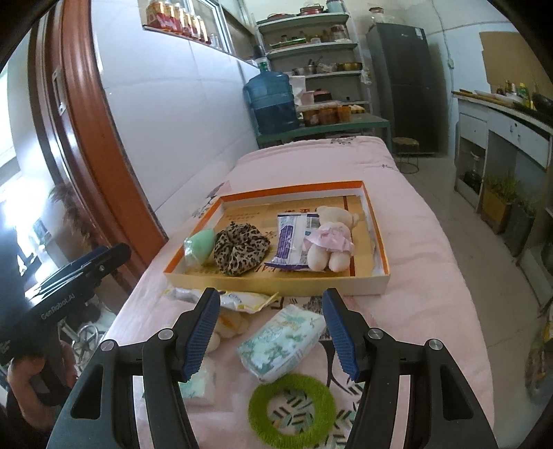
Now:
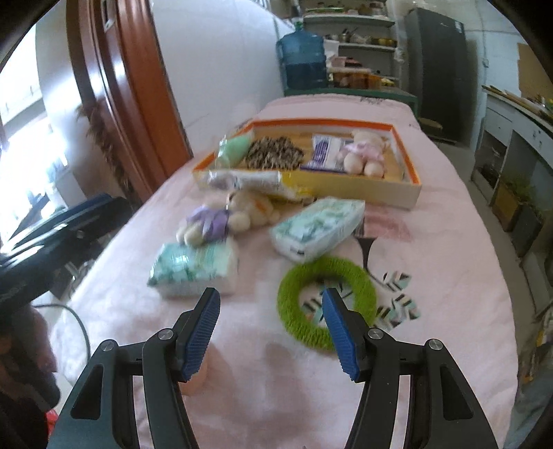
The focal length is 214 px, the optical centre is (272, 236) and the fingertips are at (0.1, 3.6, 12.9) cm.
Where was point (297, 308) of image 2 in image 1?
[265, 420]
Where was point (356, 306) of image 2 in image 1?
[315, 421]
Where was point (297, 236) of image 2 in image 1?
[257, 365]
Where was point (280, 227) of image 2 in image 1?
[244, 349]
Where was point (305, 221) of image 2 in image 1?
[265, 346]
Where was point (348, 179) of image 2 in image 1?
[312, 280]
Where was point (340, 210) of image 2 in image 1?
[298, 330]
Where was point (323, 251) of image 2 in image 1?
[283, 374]
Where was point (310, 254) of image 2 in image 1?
[270, 380]
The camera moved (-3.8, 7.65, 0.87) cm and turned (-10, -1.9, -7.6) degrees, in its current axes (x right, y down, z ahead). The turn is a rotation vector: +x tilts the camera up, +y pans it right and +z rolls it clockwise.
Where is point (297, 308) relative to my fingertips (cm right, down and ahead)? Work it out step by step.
Same point in image 1: (265, 420)
Lens distortion: too large to triangulate
Depth by eye ≈ 14.3 cm
Right of the camera ≈ 1.7 cm
Down from the camera ≈ 5.0 cm
From the fingertips = (right, down, depth) − fingertips = (1.7, 5.0, 14.3) − (0.1, 3.6, 12.9) = (1.6, 1.4, 1.4) cm
Is that point where the fingertips would close? maybe
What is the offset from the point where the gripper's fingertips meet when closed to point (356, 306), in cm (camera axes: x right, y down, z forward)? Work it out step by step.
Same point in image 1: (315, 421)
Lens distortion: too large to triangulate
Depth by eye ≈ 13.6 cm
Right of the camera ≈ 5.9 cm
Down from the camera ≈ 4.9 cm
From the fingertips = (right, down, depth) − fingertips = (5.9, 4.9, 13.6) − (0.1, 3.6, 12.9) = (5.8, 1.3, 0.7) cm
Is that point where the fingertips would close? no
